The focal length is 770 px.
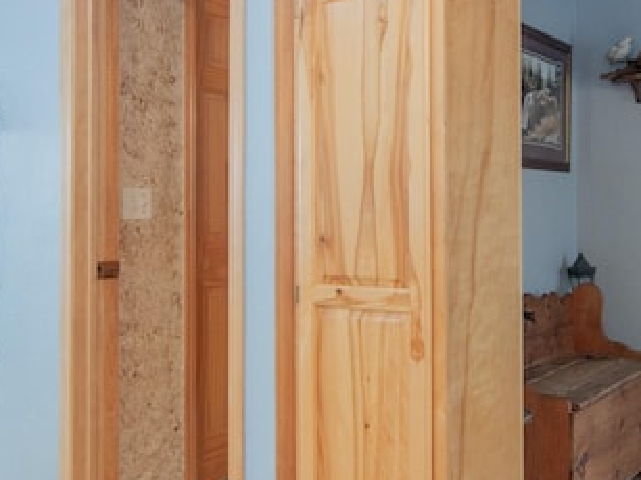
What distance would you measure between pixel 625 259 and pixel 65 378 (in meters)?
2.42

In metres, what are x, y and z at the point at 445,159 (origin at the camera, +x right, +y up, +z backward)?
(0.30, 0.19, -1.80)

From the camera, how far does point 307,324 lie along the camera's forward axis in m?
2.06

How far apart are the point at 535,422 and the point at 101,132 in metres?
1.77

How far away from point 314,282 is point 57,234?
1123 millimetres

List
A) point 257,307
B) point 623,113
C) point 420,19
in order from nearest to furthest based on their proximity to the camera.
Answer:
point 420,19 → point 257,307 → point 623,113

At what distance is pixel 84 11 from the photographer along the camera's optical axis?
2.68m

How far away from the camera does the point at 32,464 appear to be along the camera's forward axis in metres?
2.92

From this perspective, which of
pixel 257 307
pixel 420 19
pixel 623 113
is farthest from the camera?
pixel 623 113

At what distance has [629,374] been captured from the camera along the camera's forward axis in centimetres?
297

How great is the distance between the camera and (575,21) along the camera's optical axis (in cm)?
364

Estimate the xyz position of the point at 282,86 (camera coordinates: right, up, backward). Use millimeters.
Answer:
(-94, 404, -2053)

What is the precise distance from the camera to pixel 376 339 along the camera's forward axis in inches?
76.2

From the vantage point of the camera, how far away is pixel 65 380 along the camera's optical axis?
2.76m

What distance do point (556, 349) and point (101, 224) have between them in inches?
74.3

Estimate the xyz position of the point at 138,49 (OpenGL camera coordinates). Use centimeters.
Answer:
(-65, 70, -294)

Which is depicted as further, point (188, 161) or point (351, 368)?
point (188, 161)

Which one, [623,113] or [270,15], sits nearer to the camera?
[270,15]

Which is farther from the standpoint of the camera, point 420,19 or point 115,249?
point 115,249

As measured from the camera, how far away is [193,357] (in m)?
3.21

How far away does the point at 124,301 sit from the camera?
2949 millimetres

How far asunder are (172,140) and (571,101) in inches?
73.0

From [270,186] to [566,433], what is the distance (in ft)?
4.28
